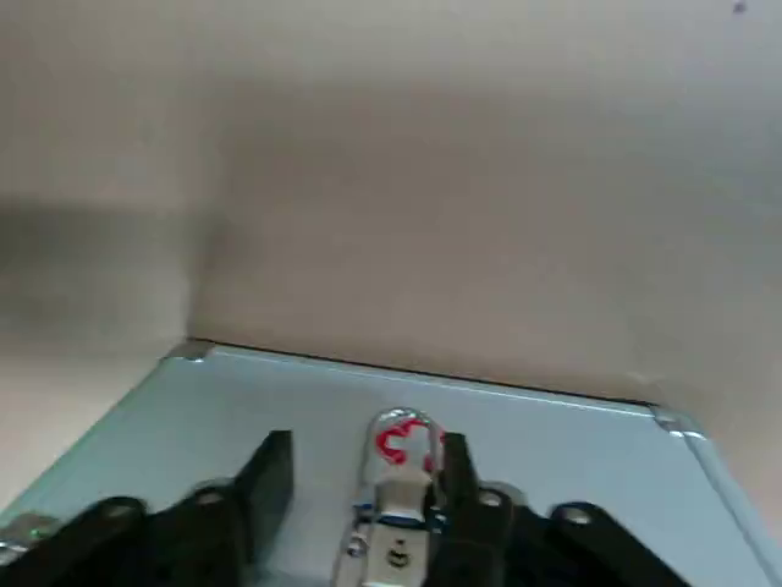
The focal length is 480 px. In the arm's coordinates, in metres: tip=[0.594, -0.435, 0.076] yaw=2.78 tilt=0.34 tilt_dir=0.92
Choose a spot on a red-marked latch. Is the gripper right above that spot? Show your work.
Red-marked latch: at (403, 445)
Going straight down, the gripper lands at: (393, 337)
Gap right in the image ≈ 0.010 m
Gap up in the image ≈ -0.009 m
Image right, in the arm's axes = (cos(yaw), sin(yaw)) = (cos(2.78), sin(2.78)) = (-0.935, 0.354)
Image up, in the arm's axes = (-sin(yaw), cos(yaw)) = (-0.354, -0.935)
Move = gap right * image right + gap up * image up = 0.010 * (-0.935, 0.354) + (-0.009) * (-0.354, -0.935) = (-0.006, 0.012) m
Goal = tip + move = (0.594, -0.435) + (-0.006, 0.012) = (0.588, -0.423) m
Length of the move = sqrt((-0.006)^2 + 0.012^2) = 0.013 m
Lined up (within 0.02 m)? 0.013 < 0.02, so yes
